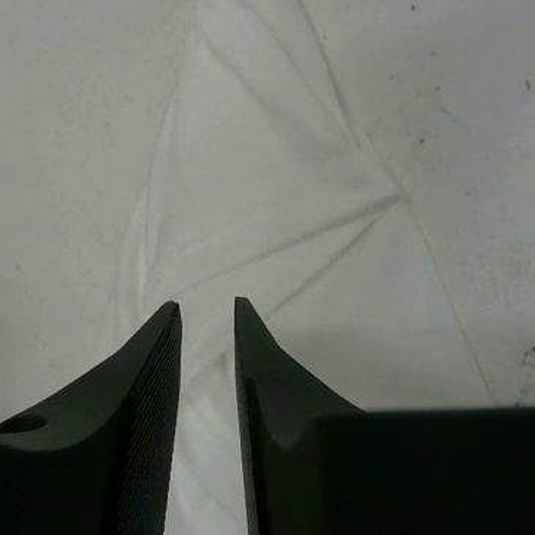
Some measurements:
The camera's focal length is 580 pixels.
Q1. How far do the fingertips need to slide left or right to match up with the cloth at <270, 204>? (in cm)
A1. 2.3 to the right

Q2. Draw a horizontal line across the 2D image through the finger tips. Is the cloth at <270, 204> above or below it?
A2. above

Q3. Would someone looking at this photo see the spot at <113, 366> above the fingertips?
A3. no

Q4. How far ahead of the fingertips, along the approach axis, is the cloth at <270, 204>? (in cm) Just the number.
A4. 7.6

